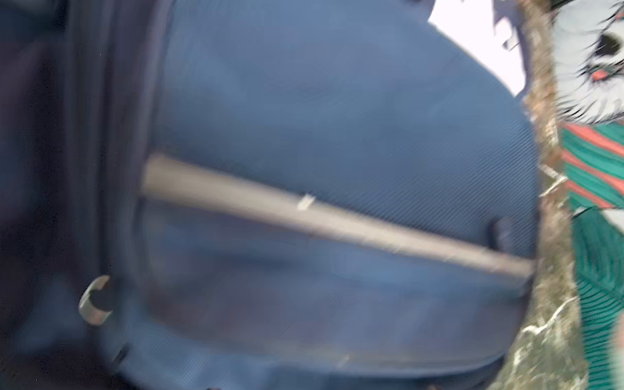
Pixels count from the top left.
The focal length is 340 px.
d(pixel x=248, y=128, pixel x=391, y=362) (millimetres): 113
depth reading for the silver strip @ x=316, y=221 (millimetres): 138
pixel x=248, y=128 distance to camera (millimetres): 127
